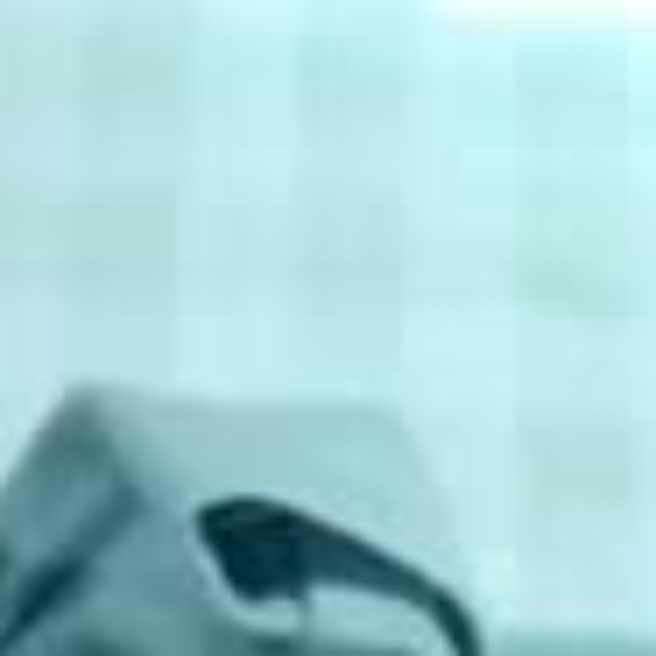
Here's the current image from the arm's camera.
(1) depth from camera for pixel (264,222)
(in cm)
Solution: Roughly 61 centimetres.
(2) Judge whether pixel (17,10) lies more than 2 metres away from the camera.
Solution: No.
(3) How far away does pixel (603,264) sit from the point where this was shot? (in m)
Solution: Roughly 0.61 metres.
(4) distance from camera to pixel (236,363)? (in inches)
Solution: Roughly 23 inches.
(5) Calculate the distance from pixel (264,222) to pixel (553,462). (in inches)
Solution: Roughly 5 inches.
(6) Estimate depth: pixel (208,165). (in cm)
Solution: Roughly 62 centimetres.
